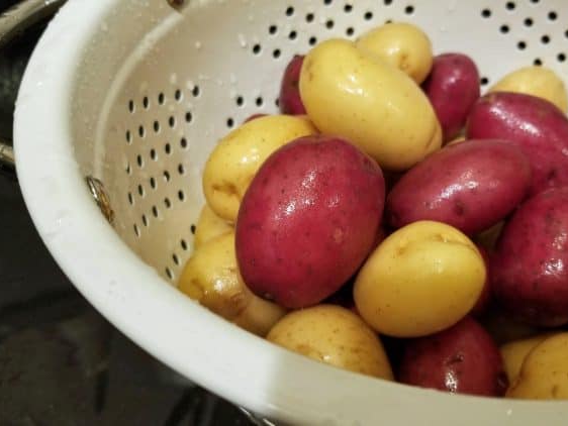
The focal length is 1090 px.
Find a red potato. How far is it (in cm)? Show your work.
Location: (308, 219)
Endpoints: (266, 298), (349, 144)
Apparent size = sqrt((349 - 266)^2 + (298 - 144)^2) = 175 px
Physical size: about 6.4 cm
Distance from the camera = focal length * physical size / apparent size = 1090 * 6.4 / 175 = 39.9 cm
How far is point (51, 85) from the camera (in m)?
0.398
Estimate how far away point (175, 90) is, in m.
0.480
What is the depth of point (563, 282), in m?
0.409
